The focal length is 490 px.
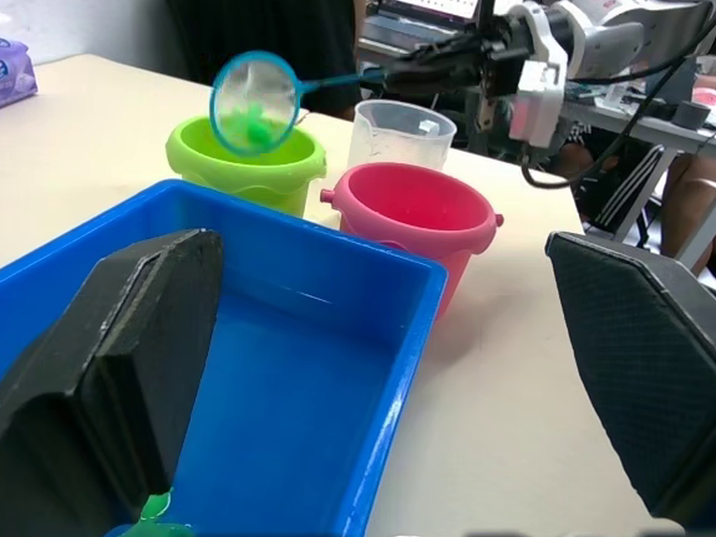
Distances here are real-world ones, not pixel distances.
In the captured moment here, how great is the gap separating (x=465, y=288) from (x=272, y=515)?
24.5cm

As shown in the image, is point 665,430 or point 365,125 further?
point 365,125

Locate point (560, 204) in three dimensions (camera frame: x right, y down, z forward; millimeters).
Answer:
(228, -71, 549)

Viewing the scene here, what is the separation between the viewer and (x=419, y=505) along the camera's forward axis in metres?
0.231

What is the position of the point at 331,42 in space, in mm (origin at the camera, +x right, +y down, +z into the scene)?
(-50, -425, 921)

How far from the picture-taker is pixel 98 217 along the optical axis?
0.862 feet

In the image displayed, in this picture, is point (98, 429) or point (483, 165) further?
point (483, 165)

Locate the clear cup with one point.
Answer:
[400,132]

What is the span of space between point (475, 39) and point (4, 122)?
495 millimetres

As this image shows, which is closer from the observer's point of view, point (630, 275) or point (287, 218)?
point (630, 275)

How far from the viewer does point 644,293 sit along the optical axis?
0.225ft

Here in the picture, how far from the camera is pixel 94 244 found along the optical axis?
0.835ft

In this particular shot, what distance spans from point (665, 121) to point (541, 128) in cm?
92.9

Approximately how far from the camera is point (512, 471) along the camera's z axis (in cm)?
25.8

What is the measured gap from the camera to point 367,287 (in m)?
0.292

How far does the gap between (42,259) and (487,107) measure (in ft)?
1.021

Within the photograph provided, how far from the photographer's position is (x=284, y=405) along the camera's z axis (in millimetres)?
255

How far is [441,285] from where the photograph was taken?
26.5 cm
